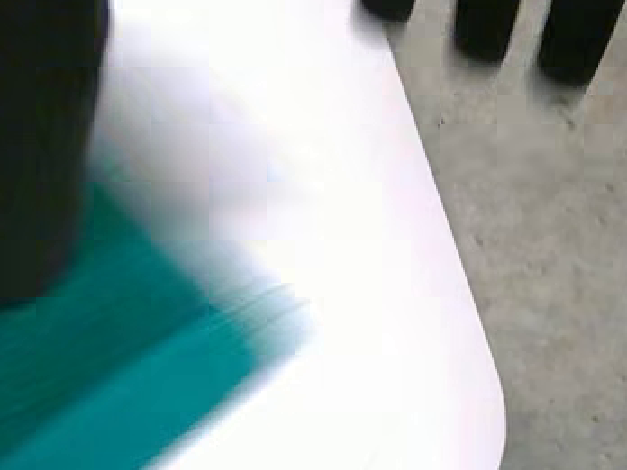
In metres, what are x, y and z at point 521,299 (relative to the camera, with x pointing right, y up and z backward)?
(0.166, -0.052, -0.553)

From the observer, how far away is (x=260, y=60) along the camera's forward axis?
13.24 inches

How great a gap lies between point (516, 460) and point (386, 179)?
0.300m

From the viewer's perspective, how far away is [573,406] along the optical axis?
561 mm

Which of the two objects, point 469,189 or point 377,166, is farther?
point 469,189

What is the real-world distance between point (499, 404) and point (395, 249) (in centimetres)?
20.8

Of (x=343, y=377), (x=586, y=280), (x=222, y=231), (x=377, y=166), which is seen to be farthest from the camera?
(x=586, y=280)

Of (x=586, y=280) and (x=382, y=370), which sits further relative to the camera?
(x=586, y=280)

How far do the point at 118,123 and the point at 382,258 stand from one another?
0.207 meters

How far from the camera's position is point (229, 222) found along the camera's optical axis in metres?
0.276

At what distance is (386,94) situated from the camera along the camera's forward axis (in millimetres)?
499

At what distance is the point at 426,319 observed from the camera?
446 mm

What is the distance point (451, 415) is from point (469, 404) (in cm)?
4.7

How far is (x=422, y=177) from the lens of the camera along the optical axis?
1.727ft

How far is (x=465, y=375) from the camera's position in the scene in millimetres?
492

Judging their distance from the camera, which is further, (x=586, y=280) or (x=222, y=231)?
(x=586, y=280)

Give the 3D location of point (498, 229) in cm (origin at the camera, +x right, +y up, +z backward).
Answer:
(14.5, 0.4, -54.5)

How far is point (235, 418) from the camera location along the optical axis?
24.7 centimetres

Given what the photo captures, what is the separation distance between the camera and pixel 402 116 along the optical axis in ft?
1.699

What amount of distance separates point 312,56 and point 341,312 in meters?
0.144

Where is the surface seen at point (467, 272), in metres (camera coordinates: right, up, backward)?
(0.125, -0.031, -0.565)

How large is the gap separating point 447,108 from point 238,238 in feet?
0.997

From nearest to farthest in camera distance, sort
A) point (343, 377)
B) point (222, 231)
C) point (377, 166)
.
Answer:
point (222, 231) → point (343, 377) → point (377, 166)
